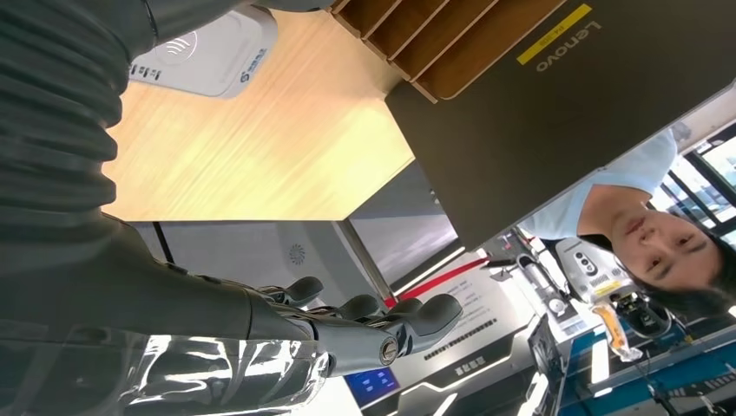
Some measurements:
depth from camera for the reader at pixel [213, 51]
Answer in meters. Leave out the unit.
0.276
What's the spatial distance between the box at pixel [435, 35] and the reader at pixel [213, 51], in meters? Leave out the unit.
0.163
How far is the point at [339, 78] away from the point at [615, 301], in meters? Leave out the unit.
1.916
